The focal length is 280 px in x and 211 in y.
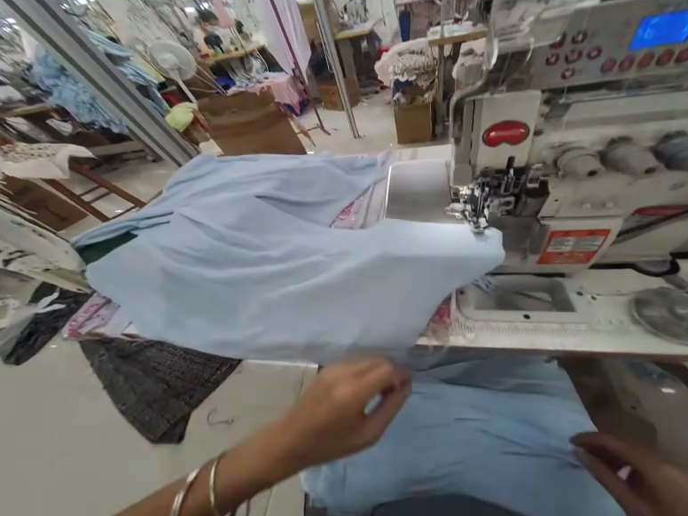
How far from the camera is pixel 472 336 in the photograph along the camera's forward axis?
29.8 centimetres

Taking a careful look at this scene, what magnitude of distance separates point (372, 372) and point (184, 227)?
15.16 inches

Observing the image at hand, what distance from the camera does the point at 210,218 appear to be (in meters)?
0.443

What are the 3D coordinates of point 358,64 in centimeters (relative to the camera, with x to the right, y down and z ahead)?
(19.6, -340.3, 337.6)

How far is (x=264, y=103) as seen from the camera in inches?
65.70

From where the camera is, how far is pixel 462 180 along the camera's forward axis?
225 mm

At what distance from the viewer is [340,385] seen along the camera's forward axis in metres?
0.241

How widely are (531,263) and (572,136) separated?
0.560 feet

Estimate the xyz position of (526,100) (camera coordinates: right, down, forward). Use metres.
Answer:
(0.130, -0.149, 0.174)

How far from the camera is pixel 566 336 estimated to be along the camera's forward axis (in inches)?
10.78

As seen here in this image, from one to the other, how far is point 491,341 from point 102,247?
632mm

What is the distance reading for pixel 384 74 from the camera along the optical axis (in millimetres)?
2086

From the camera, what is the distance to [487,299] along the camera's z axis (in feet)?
1.119

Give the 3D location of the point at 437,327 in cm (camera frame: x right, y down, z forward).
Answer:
(10.1, 9.7, 29.9)

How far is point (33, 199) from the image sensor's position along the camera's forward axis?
1958 mm

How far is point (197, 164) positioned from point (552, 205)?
0.629 meters

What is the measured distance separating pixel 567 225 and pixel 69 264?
0.654 metres

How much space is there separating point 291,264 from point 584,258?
340 millimetres
